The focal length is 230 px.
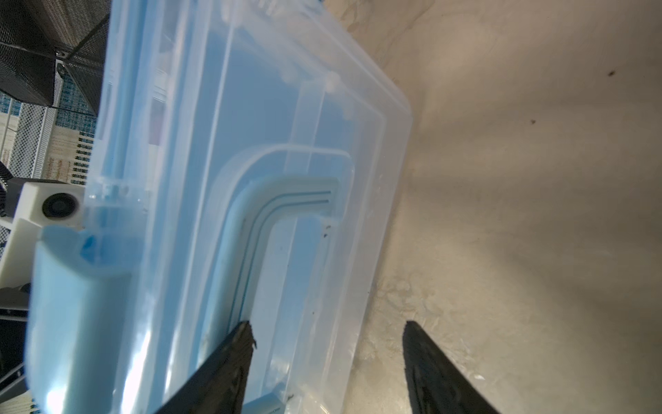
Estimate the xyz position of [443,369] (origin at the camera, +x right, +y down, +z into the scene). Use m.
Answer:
(0.034, 0.045, 0.068)

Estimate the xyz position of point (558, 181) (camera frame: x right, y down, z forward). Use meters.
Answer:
(0.105, -0.010, 0.106)

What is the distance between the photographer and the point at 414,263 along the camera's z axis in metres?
0.154

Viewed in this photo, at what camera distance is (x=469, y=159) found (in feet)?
0.449

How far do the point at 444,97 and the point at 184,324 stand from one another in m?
0.183

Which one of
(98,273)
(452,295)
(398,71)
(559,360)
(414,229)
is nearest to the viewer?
(98,273)

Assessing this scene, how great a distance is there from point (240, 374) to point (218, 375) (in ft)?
0.060

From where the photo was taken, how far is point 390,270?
169 millimetres

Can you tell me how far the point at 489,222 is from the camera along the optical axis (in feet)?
0.409

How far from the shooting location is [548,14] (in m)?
0.116

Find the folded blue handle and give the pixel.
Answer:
[250, 233]

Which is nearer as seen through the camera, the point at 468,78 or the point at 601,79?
the point at 601,79

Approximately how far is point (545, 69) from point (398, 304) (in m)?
0.147

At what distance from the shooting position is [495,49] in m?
0.133

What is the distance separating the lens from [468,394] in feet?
0.200

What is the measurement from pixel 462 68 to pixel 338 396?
0.795 ft

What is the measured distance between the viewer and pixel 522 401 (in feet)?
0.347

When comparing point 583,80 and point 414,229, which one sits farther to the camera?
point 414,229
